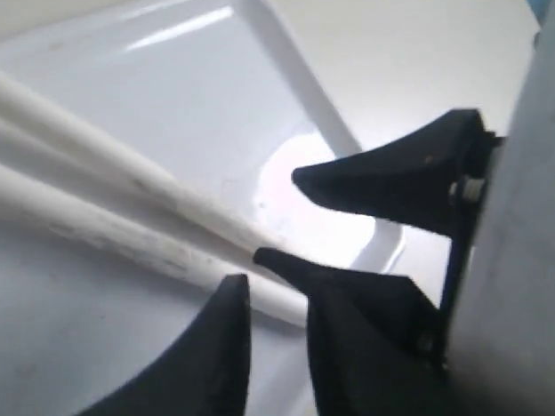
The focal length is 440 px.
How far is the spot at pixel (25, 188) from where the picture was taken? 15.6 centimeters
How far is the spot at pixel (10, 320) from where the picture was taken? 15.7 centimeters
How far is the spot at pixel (158, 135) from where the picture was taken? 21.3 centimeters
